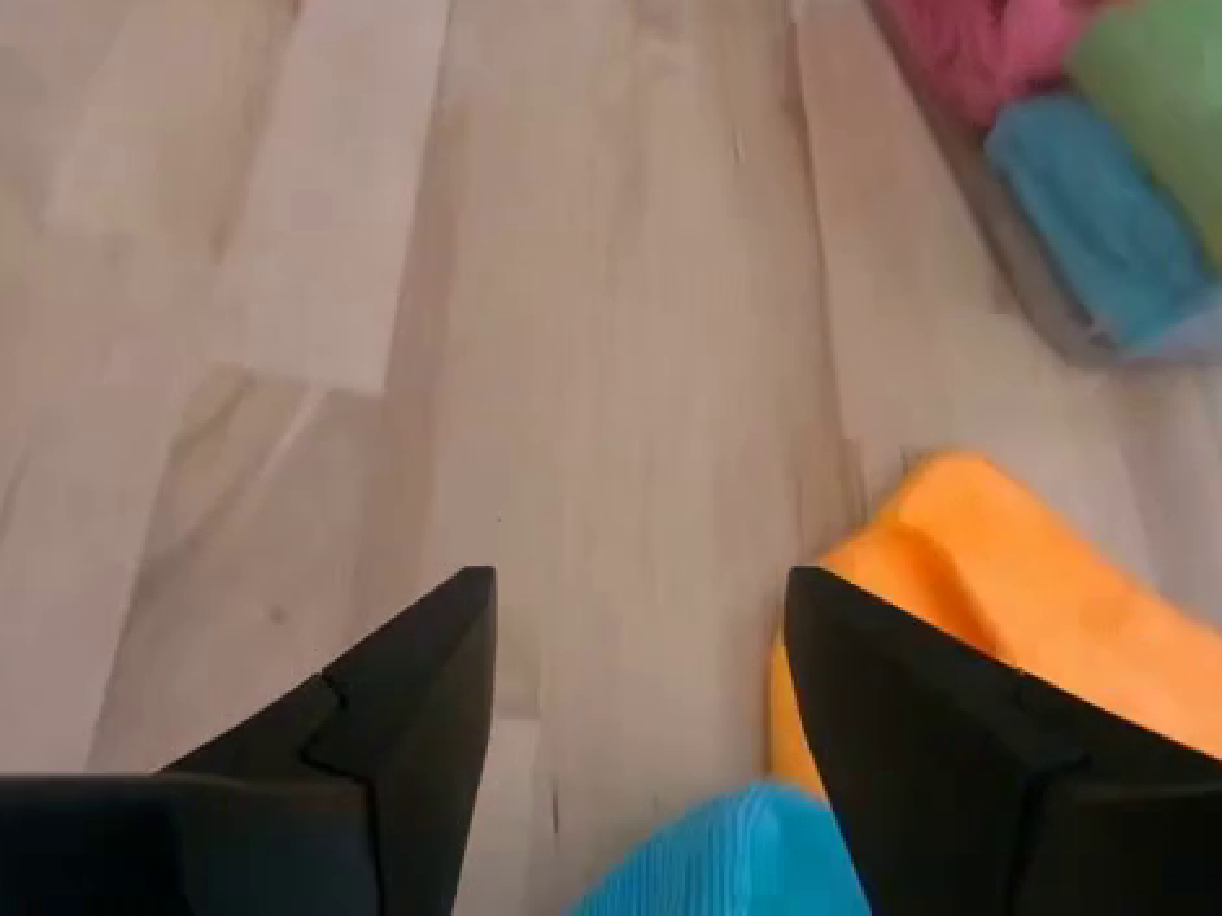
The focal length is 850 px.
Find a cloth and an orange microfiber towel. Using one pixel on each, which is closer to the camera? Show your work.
Cloth: at (1137, 276), depth ≈ 29.0 cm
Orange microfiber towel: at (963, 554), depth ≈ 23.3 cm
Depths: 23.3 < 29.0
Answer: orange microfiber towel
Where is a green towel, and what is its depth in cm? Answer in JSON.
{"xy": [1179, 58], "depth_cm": 26.9}
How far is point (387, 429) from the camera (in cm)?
21.8
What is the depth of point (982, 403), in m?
0.28
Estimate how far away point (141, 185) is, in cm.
22.7
